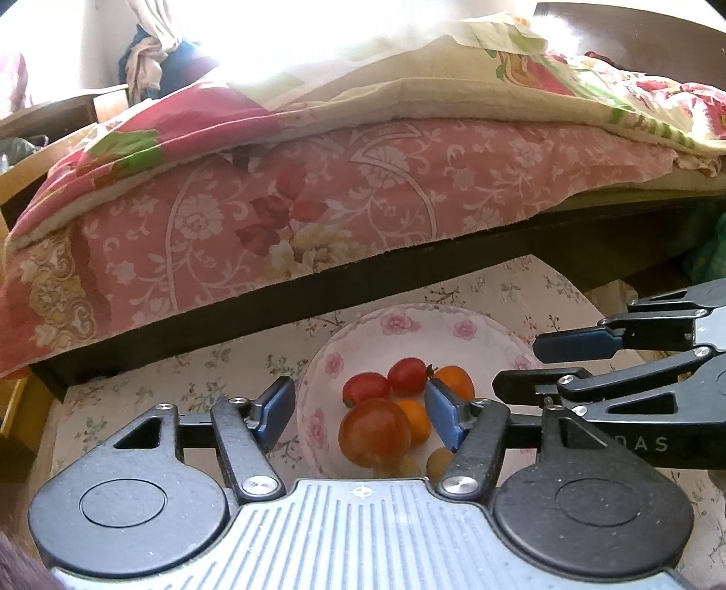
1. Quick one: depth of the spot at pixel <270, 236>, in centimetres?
Roughly 27.5 centimetres.
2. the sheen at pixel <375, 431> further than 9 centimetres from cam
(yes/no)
Yes.
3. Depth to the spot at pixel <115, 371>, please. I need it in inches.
Roughly 11.2 inches.
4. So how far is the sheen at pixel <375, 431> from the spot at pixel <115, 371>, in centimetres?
Roughly 28.8 centimetres.
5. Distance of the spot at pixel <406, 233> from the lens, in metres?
Roughly 0.308 metres.
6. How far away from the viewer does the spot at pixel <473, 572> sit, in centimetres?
Roughly 3.5 centimetres.
